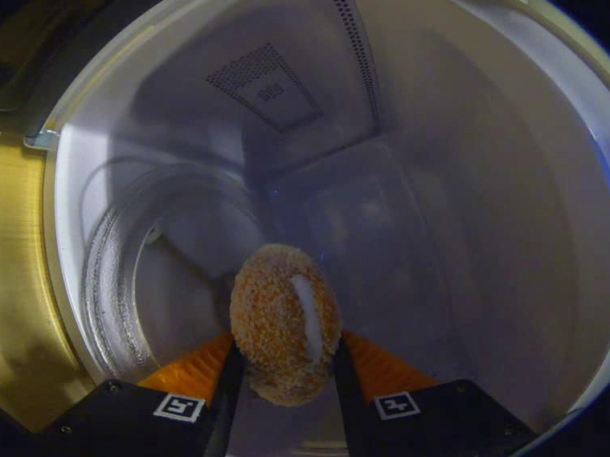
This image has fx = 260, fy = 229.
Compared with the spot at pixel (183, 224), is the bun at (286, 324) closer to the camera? Yes.
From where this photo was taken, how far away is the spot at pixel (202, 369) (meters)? 0.087 m.
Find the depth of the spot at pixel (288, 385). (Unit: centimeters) 9.9 cm.
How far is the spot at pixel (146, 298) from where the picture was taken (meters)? 0.111 m.
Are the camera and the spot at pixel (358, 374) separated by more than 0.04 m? Yes.
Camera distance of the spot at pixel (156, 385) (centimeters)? 6.7 cm.
